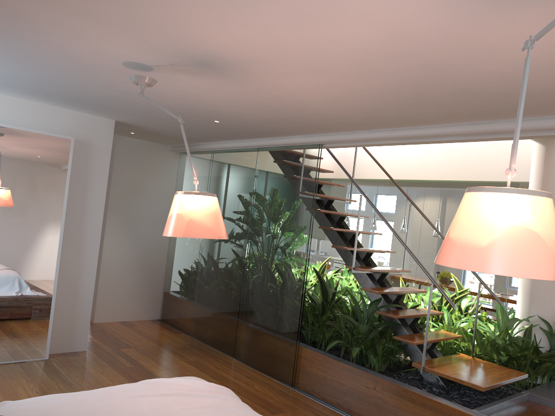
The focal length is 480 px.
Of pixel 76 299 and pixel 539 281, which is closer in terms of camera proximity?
pixel 539 281

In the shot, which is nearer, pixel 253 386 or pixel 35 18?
pixel 35 18

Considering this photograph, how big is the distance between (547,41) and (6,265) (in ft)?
14.1

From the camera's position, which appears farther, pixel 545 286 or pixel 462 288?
pixel 462 288

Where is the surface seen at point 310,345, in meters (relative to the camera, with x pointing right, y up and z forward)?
(0.32, -1.35, 4.73)

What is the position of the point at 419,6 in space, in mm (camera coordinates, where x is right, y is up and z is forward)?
(500, 711, 1697)

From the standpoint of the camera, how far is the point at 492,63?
2148mm

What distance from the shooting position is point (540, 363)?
4214 mm

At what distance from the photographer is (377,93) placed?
9.31 feet

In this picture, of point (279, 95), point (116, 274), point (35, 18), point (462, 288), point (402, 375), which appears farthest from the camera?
point (116, 274)

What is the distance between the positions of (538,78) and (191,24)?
1629 mm

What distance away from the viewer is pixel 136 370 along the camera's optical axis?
4.43 m

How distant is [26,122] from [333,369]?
3.52m

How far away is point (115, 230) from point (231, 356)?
7.23 ft

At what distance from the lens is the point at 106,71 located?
10.0 feet

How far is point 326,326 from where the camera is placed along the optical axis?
473 centimetres

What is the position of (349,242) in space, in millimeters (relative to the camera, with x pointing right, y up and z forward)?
(725, -353, 4851)

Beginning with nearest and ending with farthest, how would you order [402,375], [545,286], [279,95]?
1. [279,95]
2. [402,375]
3. [545,286]

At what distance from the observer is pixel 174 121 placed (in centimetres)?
454

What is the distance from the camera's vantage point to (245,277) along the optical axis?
513cm

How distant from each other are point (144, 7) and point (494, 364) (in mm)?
3805

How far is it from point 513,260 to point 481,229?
0.37 ft

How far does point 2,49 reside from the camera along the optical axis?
2832 mm
